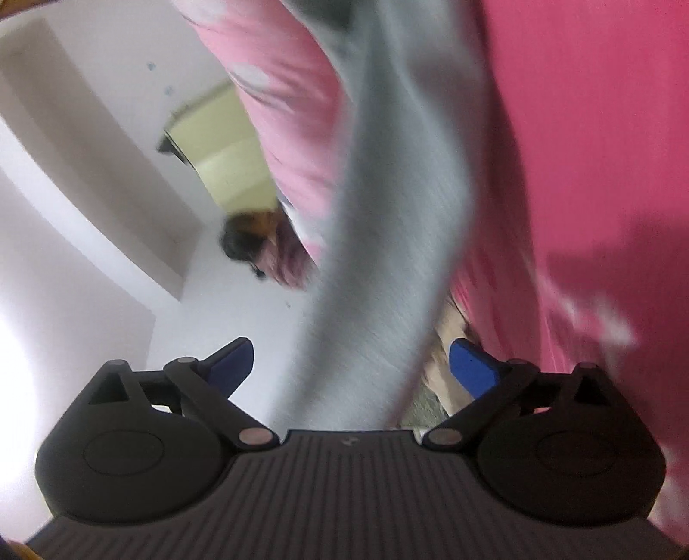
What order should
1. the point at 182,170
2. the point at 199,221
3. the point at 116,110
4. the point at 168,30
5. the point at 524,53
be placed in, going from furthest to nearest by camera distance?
the point at 199,221, the point at 182,170, the point at 116,110, the point at 168,30, the point at 524,53

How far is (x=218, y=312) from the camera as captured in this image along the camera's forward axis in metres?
2.319

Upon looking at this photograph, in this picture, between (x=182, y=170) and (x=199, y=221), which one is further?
(x=199, y=221)

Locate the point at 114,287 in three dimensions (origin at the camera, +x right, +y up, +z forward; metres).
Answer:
(-2.112, -0.111, 2.301)

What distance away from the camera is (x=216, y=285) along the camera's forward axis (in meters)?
2.487

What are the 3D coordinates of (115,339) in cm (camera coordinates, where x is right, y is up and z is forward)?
(-199.6, -54.9, 215.1)

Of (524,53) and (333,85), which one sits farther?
(333,85)

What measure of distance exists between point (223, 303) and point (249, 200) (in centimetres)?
81.9

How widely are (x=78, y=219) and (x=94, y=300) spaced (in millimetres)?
723

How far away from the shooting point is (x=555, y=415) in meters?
0.057

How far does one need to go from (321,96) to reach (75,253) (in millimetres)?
2711

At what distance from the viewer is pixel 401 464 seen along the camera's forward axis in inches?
1.98

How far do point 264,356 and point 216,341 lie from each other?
1.579 feet

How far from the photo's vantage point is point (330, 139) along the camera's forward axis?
17.08 inches

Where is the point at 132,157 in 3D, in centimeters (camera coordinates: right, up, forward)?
(-193.4, 103.6, 223.0)

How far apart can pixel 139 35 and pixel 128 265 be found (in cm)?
180.8

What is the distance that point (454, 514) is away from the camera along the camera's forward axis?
3.7 cm

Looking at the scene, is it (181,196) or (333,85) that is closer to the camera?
(333,85)

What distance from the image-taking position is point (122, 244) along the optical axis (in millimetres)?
2085

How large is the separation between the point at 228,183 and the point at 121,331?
1.584 m

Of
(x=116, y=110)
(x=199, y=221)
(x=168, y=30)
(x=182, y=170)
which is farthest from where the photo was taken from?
(x=199, y=221)

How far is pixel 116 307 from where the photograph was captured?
225.3 centimetres

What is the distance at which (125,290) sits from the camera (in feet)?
7.681
